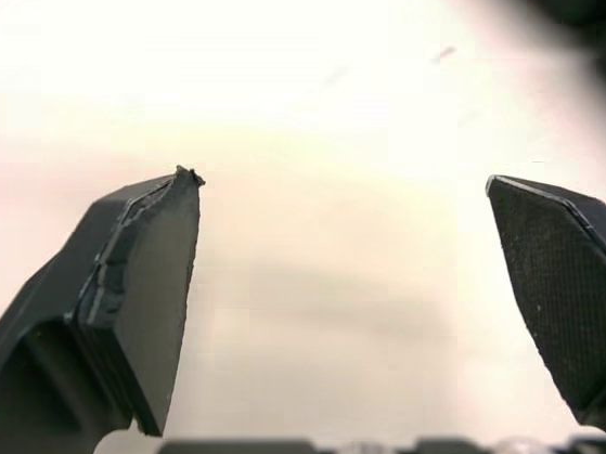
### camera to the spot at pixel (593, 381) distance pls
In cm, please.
6.4

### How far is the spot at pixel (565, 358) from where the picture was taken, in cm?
7.0

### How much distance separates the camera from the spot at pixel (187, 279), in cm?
8.9

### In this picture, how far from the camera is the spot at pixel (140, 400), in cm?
6.5

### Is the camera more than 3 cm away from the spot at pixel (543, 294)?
yes

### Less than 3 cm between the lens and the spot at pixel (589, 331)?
no

